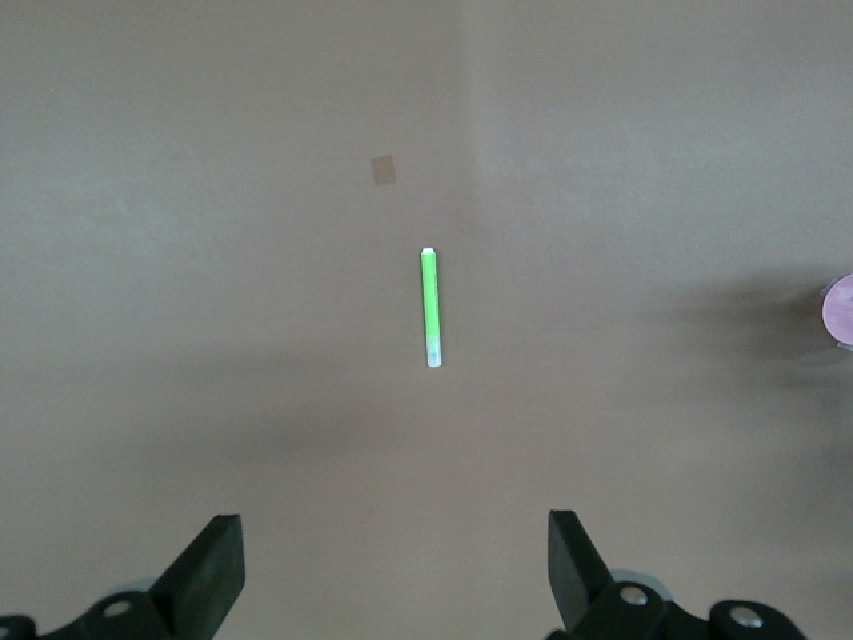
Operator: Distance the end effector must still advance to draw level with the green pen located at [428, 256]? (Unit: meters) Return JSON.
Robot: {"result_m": 0.418}
